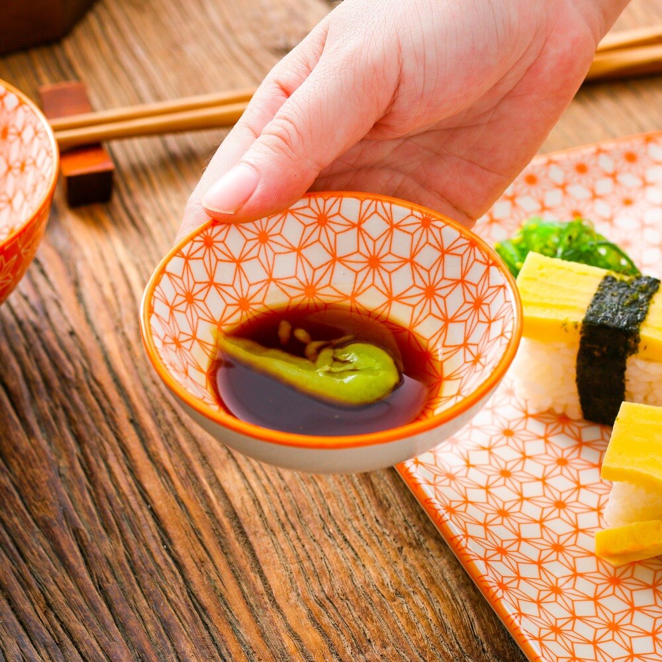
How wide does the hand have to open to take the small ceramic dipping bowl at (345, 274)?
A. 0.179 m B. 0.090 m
B
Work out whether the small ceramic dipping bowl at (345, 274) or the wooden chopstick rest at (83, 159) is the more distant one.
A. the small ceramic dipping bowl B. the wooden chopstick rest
B
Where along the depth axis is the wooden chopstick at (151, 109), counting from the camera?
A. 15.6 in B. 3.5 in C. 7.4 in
A
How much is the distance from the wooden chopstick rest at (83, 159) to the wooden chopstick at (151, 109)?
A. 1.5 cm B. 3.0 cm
B
